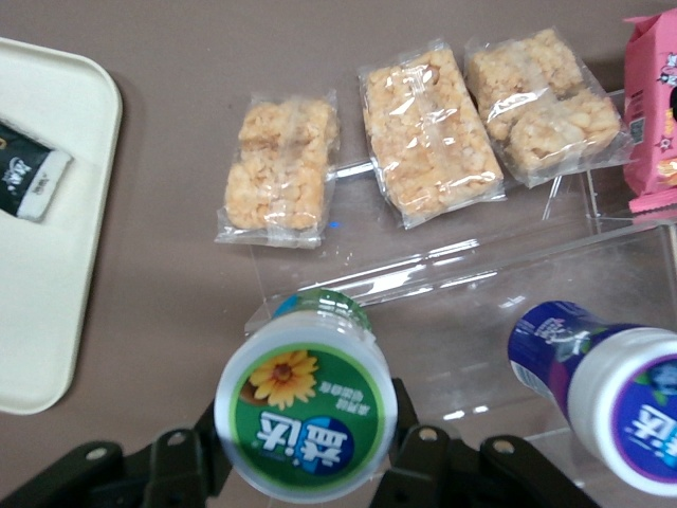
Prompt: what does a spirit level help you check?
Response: whether a surface is level or upright

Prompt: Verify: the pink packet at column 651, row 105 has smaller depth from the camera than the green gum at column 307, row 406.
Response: no

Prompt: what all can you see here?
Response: there are three clear-wrapped crispy snacks, a green-lidded tub, a purple-labelled tub, a pink packet, a dark packet on a pale tray and a clear plastic tray.

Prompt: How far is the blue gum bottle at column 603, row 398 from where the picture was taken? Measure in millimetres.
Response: around 137 mm

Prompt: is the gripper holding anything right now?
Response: it looks like its black fingers are around the white tub with the flower on its lid, either holding it or about to.

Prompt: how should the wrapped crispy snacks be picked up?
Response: gently, so they don't crumble

